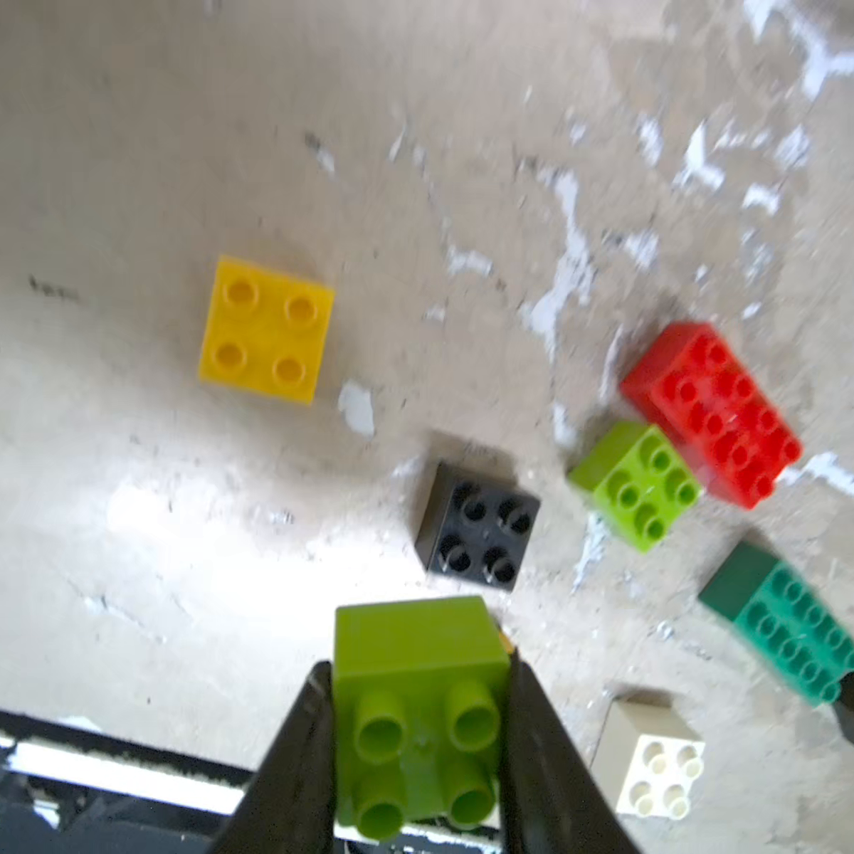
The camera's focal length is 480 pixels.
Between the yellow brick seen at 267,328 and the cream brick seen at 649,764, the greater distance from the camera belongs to the cream brick.
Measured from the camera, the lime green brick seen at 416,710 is 8 centimeters away.
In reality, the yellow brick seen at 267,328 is 3 centimeters wide.
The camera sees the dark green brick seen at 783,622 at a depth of 19 centimeters.
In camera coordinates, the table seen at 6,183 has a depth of 13 centimeters.
